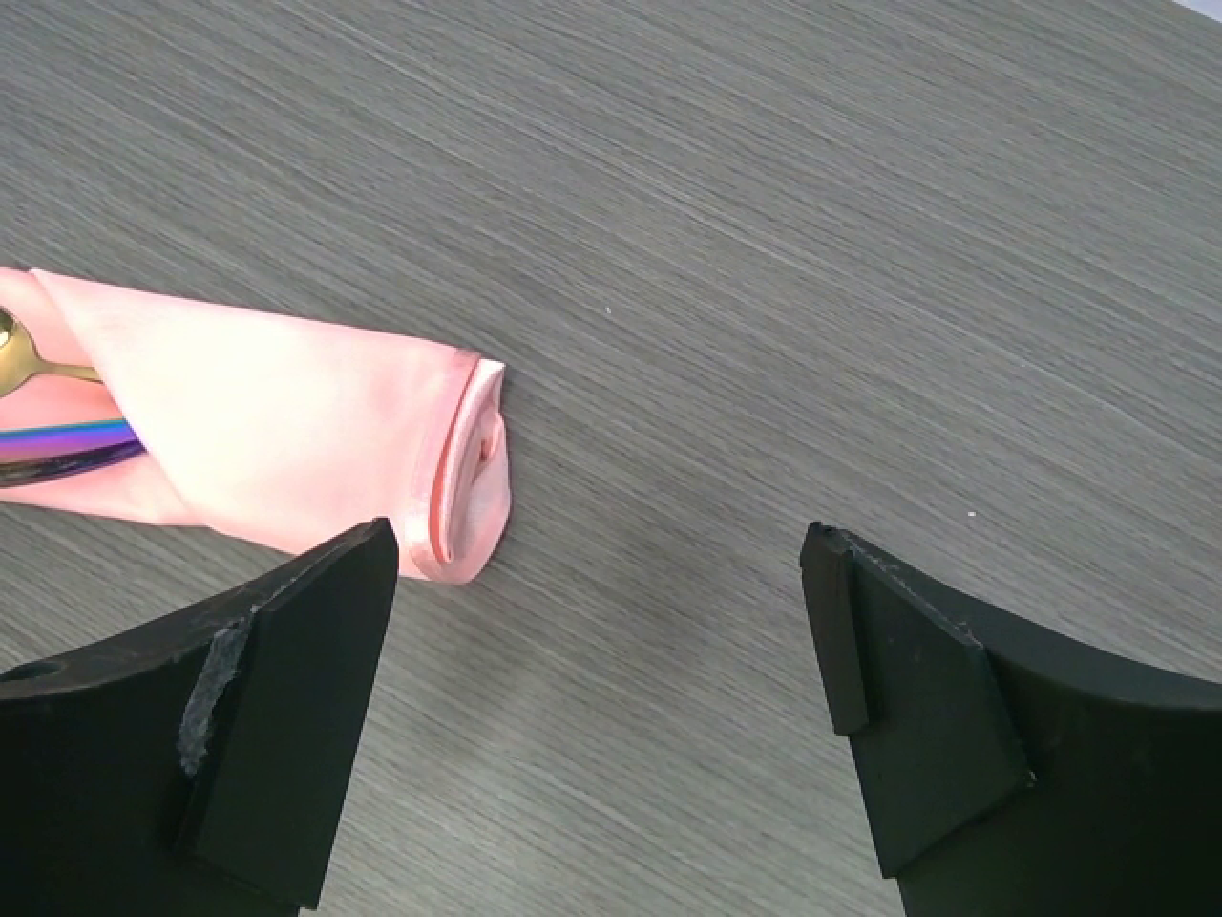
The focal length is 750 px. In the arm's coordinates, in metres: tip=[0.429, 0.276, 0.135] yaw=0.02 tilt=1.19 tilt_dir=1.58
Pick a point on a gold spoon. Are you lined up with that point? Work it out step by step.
Gold spoon: at (23, 363)
Going straight down, the gripper lands at: (596, 612)
Offset right in the image ≈ -0.205 m
Offset up in the image ≈ 0.082 m
Image right, in the arm's axes = (cos(yaw), sin(yaw)) = (cos(0.02), sin(0.02)) = (1.000, 0.020)
Image up, in the arm's axes = (-sin(yaw), cos(yaw)) = (-0.020, 1.000)
Move = offset right · image right + offset up · image up = -0.205 · (1.000, 0.020) + 0.082 · (-0.020, 1.000) = (-0.207, 0.078) m
Target = tip + move = (0.429, 0.276) + (-0.207, 0.078) = (0.222, 0.354) m
Distance to move = √((-0.207)² + 0.078²) = 0.221 m
Lined up (within 0.02 m)? 0.221 ≥ 0.02, so no
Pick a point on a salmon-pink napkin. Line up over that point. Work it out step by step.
Salmon-pink napkin: at (291, 430)
Going straight down, the gripper lands at: (596, 612)
Offset right in the image ≈ -0.103 m
Offset up in the image ≈ 0.055 m
Image right, in the arm's axes = (cos(yaw), sin(yaw)) = (cos(0.02), sin(0.02)) = (1.000, 0.020)
Image up, in the arm's axes = (-sin(yaw), cos(yaw)) = (-0.020, 1.000)
Move = offset right · image right + offset up · image up = -0.103 · (1.000, 0.020) + 0.055 · (-0.020, 1.000) = (-0.104, 0.053) m
Target = tip + move = (0.429, 0.276) + (-0.104, 0.053) = (0.325, 0.329) m
Distance to move = √((-0.104)² + 0.053²) = 0.117 m
Lined up to begin with (within 0.02 m)? 0.117 ≥ 0.02, so no
